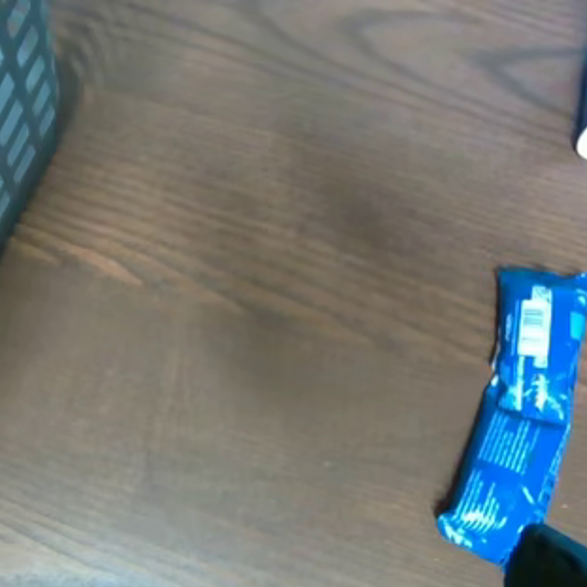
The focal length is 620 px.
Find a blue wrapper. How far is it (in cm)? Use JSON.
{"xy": [523, 421], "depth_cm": 37.5}
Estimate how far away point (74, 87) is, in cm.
46.2
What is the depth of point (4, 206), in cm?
38.6
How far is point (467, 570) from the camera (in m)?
0.374
